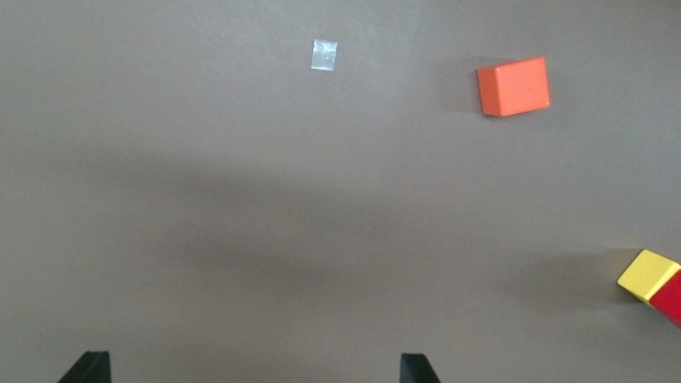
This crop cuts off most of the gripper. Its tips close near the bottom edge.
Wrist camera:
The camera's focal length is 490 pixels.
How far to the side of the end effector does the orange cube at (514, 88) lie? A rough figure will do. Right 0.23 m
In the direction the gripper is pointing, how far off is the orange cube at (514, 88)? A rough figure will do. 0.33 m
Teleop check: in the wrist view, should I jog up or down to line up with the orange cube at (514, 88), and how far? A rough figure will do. Up 0.12 m
